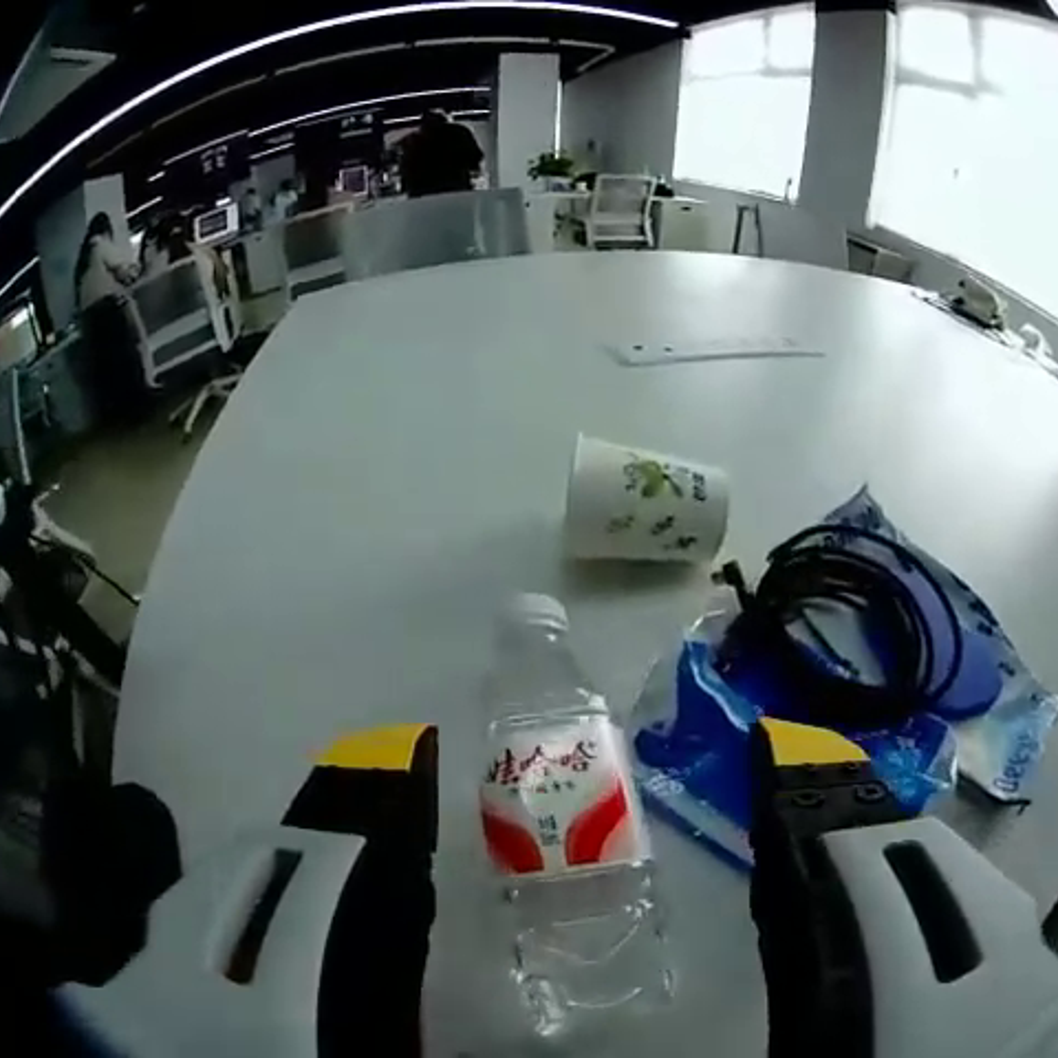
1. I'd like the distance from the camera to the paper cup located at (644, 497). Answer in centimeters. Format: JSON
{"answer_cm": 22.3}
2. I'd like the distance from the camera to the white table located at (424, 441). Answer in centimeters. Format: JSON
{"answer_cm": 34.1}
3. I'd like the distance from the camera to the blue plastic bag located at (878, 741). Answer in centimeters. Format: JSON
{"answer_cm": 16.6}
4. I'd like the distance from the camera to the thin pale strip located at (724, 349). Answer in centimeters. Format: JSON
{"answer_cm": 50.3}
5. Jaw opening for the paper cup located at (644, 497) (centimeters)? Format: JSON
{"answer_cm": 5.5}
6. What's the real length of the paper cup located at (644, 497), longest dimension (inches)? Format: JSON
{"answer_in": 3.2}
